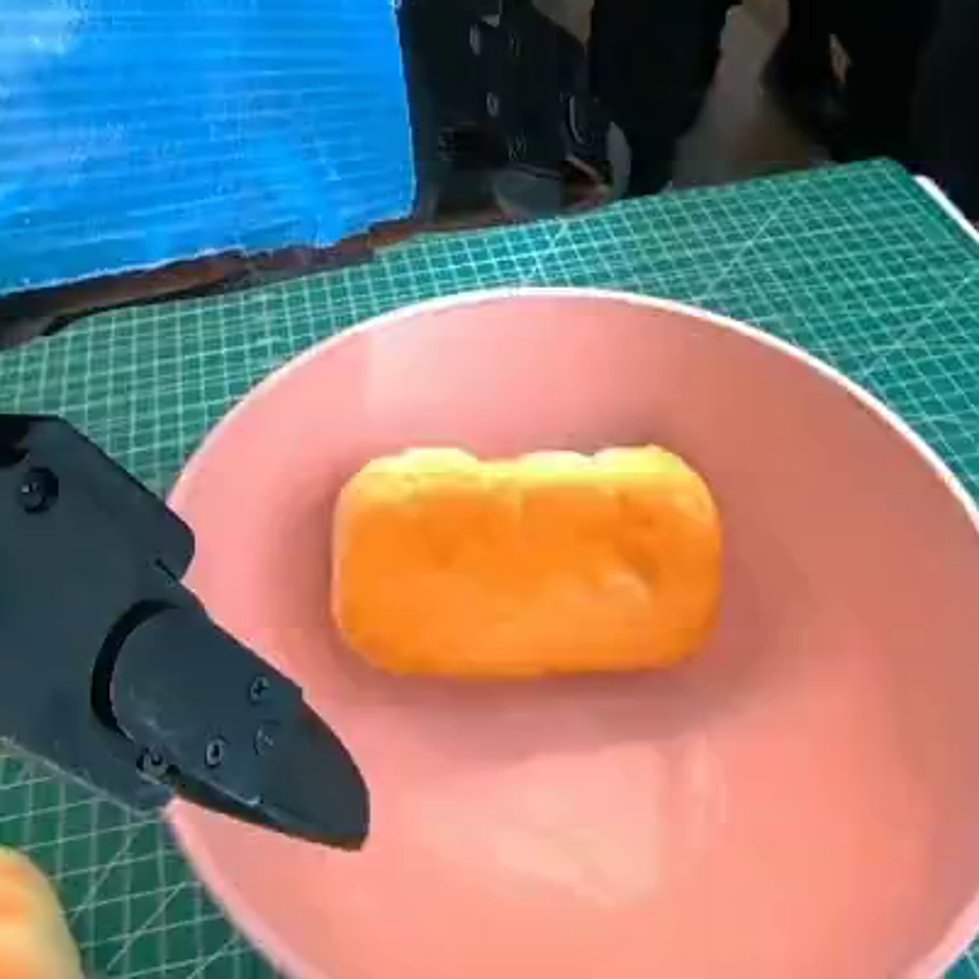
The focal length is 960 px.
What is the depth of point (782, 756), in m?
0.249
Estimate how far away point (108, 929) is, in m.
0.256
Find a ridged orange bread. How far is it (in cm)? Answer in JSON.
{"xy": [546, 563], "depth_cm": 25.1}
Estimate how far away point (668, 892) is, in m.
0.236
